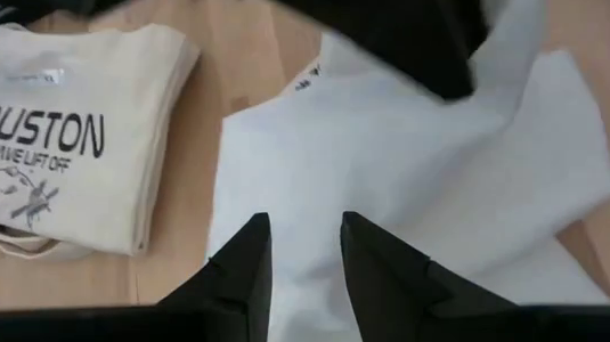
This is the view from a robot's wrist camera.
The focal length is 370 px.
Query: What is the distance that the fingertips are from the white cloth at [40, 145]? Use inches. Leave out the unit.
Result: 11.0
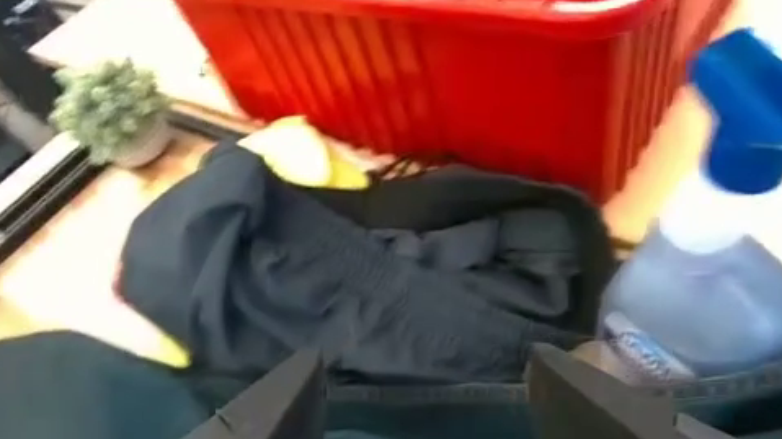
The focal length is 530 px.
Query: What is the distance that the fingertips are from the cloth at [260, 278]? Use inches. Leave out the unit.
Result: 13.3
